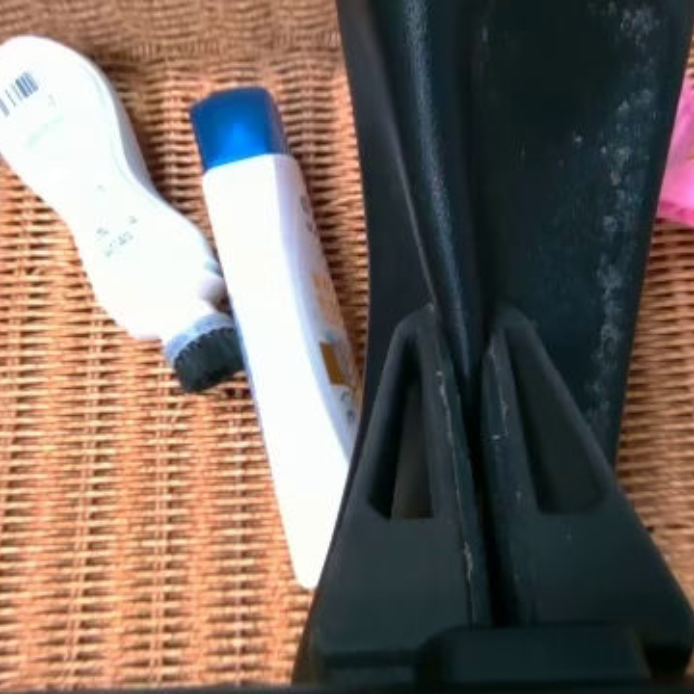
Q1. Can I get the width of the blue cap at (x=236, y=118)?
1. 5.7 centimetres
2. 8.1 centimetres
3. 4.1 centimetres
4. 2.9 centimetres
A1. 4. 2.9 centimetres

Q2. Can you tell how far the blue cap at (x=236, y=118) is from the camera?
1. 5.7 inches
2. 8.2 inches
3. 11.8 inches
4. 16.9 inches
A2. 2. 8.2 inches

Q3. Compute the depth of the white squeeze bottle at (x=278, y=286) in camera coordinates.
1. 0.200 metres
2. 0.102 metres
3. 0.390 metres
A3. 1. 0.200 metres

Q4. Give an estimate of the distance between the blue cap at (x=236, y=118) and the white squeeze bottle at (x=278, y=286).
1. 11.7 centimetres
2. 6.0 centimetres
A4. 2. 6.0 centimetres

